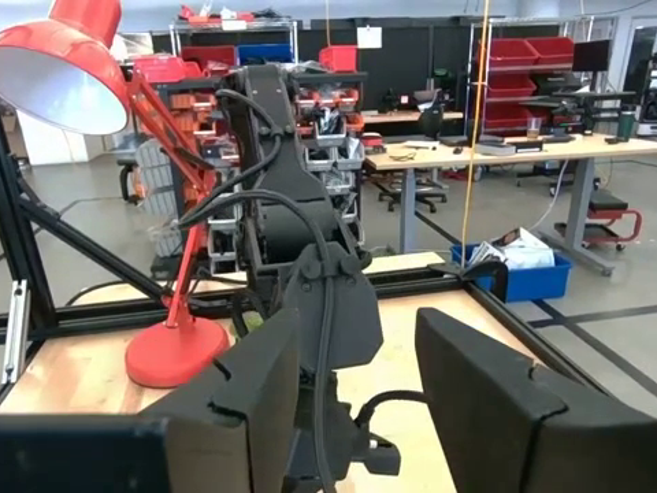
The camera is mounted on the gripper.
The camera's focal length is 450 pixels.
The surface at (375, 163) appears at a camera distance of 242 cm.
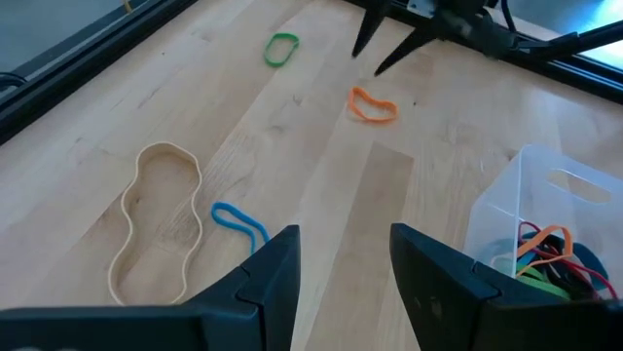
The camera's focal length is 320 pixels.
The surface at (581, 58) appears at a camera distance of 51 cm.
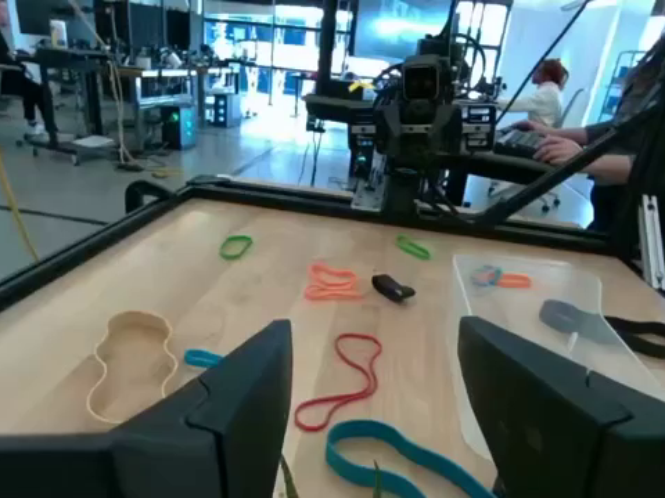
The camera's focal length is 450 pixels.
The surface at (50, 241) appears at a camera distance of 239 cm.
